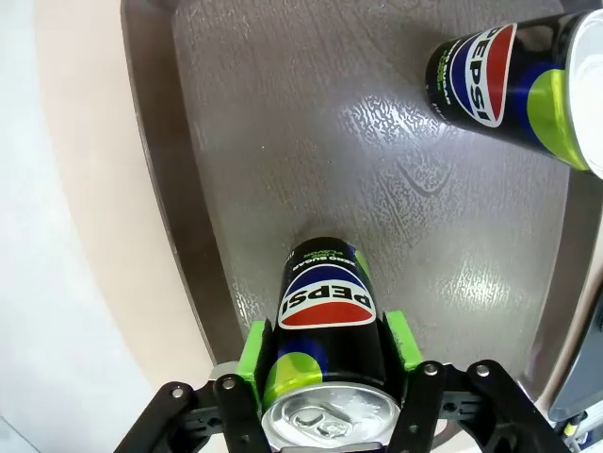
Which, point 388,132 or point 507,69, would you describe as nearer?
point 507,69

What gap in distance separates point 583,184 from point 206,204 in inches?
10.09

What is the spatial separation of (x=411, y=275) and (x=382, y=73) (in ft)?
0.423

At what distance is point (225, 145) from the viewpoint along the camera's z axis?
182 millimetres

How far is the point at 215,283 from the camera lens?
0.701ft

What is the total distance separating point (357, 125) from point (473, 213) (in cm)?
9.4

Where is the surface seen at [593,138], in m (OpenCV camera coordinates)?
(0.077, -0.029, 0.066)

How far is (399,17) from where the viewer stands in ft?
0.492

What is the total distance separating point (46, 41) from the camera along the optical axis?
0.477 feet

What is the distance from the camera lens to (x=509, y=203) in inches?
7.77

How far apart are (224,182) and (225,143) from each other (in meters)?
0.023

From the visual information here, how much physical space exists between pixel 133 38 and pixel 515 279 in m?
0.294

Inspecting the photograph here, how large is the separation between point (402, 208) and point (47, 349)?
0.361 metres

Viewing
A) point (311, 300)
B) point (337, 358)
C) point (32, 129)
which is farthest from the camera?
point (32, 129)

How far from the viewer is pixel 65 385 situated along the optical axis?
29.5cm

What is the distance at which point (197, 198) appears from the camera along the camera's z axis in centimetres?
19.2

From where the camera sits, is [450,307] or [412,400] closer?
[412,400]

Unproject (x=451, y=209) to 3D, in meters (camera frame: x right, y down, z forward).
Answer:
(0.090, -0.021, 0.200)

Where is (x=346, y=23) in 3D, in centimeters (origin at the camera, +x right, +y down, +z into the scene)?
(2.0, -11.6, 15.2)

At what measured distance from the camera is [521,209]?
0.199 m

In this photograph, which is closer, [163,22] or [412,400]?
[412,400]

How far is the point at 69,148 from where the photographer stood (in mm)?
181

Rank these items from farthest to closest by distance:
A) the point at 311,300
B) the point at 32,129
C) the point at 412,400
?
the point at 32,129 > the point at 311,300 > the point at 412,400
